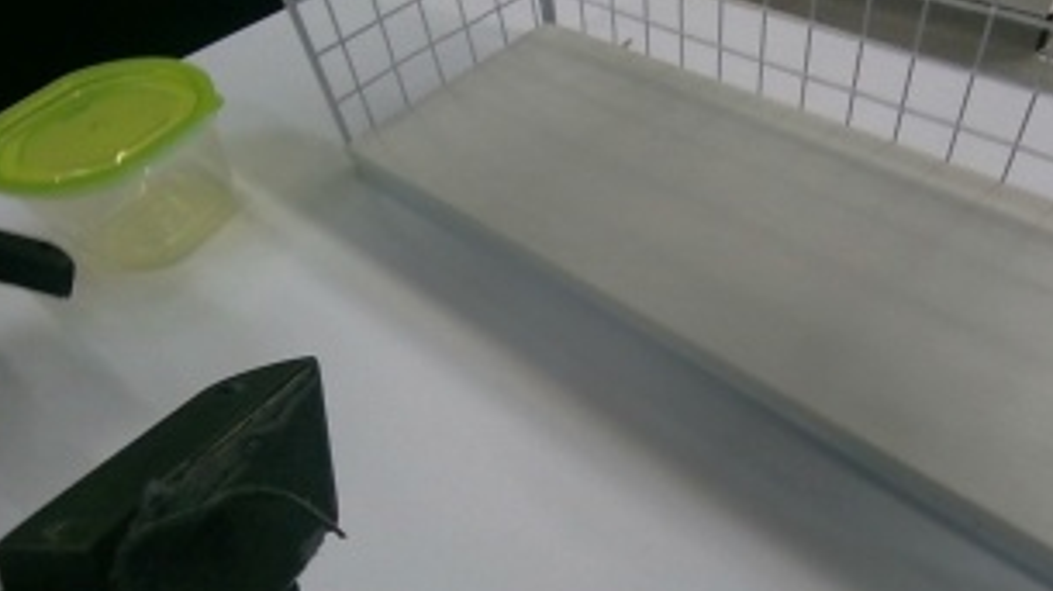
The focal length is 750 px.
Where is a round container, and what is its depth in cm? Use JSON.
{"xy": [101, 150], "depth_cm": 31.9}
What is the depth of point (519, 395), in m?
0.291
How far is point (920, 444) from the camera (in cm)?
24.4
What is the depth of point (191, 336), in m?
0.328
